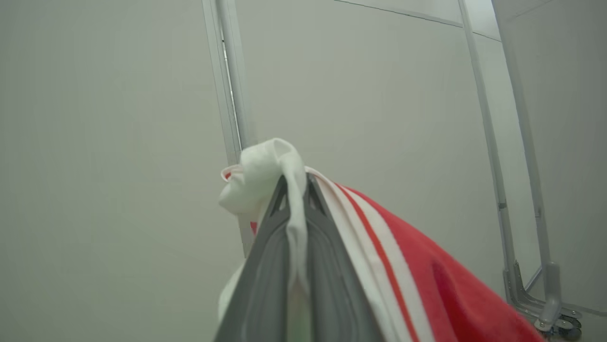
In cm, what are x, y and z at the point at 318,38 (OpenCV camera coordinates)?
(3.7, -30.6, 55.7)

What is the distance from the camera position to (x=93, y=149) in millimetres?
380

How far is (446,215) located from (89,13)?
0.986m

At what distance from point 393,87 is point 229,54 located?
1.466ft

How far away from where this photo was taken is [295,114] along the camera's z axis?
52.2cm

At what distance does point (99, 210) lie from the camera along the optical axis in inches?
14.76

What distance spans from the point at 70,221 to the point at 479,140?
1133 millimetres

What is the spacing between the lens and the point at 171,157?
43.3 centimetres

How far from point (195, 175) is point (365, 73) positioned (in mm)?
487

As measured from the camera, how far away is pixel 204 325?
1.393 feet

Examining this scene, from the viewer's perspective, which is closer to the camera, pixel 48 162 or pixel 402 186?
pixel 48 162

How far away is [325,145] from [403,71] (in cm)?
35.4

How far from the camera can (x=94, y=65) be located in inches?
15.33

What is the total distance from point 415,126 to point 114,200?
0.740m

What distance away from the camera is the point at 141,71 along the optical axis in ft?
1.379

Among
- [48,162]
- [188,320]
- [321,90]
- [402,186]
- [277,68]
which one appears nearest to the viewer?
[48,162]

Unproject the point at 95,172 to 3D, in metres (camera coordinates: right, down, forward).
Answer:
(-0.349, 0.012, 0.378)

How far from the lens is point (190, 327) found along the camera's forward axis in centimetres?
41.4

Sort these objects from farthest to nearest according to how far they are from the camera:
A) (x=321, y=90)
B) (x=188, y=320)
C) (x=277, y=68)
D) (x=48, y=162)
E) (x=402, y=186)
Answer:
(x=402, y=186) → (x=321, y=90) → (x=277, y=68) → (x=188, y=320) → (x=48, y=162)

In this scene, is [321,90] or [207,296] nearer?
[207,296]

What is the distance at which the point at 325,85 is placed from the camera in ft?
1.832

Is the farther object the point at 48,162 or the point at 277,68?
the point at 277,68

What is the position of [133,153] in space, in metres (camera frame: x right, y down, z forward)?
(-0.301, -0.021, 0.406)
